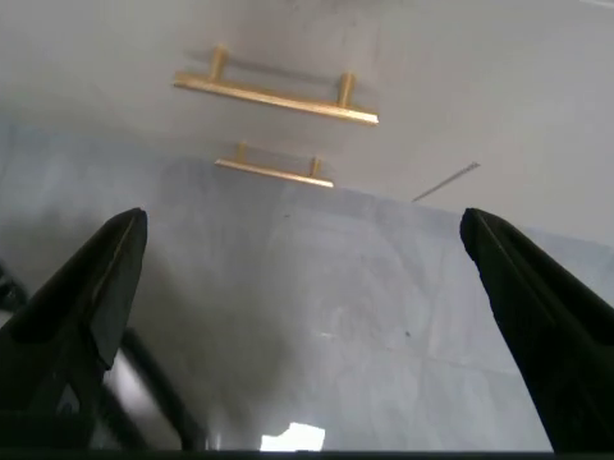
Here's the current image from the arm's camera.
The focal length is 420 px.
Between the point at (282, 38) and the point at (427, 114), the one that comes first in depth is the point at (282, 38).
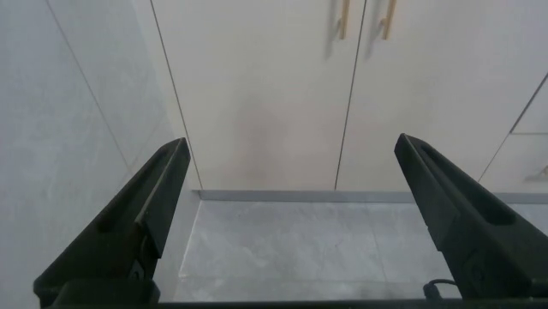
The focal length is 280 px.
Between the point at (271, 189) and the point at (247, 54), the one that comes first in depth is the point at (247, 54).
